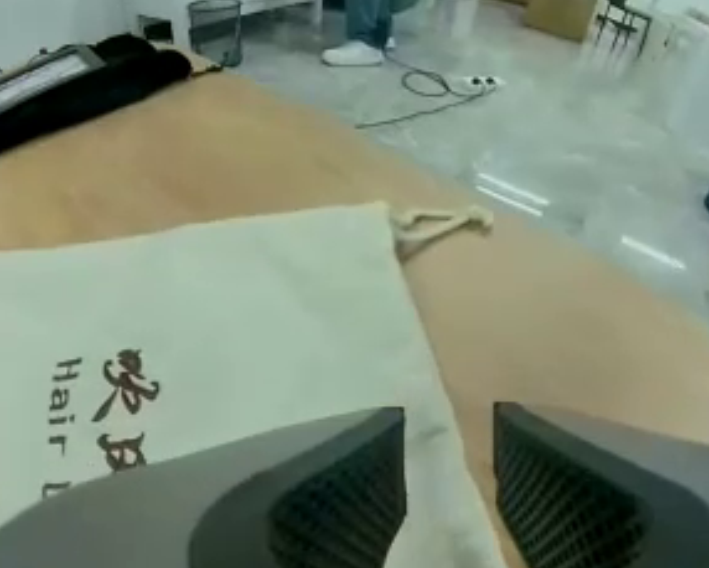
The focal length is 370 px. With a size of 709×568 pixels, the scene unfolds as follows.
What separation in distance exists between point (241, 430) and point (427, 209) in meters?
0.181

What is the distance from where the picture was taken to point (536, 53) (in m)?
1.952

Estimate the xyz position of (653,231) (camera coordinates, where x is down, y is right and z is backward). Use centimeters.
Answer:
(-14.1, 90.7, -90.0)

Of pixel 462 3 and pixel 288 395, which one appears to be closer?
pixel 288 395

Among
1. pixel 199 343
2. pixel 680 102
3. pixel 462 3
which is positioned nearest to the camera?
pixel 199 343

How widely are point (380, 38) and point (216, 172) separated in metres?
1.612

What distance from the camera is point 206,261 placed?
20.6 cm

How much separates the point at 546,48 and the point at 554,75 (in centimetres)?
64.2

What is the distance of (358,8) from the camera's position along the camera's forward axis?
136.9 centimetres

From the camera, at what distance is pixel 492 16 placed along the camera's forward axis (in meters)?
2.537

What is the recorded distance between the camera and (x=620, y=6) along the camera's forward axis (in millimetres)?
2171

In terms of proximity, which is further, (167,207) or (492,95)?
(492,95)

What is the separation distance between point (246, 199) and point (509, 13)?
372.4 centimetres

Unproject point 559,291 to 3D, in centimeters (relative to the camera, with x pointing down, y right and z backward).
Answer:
(0.7, 12.7, -21.2)

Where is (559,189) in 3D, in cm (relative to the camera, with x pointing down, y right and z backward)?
(-28.7, 62.5, -100.9)

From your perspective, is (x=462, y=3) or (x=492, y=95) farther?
(x=462, y=3)

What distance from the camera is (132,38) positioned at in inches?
16.81

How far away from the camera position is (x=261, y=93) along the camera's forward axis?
36.3cm

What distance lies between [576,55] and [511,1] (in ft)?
5.804

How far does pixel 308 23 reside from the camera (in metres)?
1.928

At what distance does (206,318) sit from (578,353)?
0.195 m

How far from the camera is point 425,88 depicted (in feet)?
4.673

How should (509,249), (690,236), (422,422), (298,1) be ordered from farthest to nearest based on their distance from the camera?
(298,1) → (690,236) → (509,249) → (422,422)
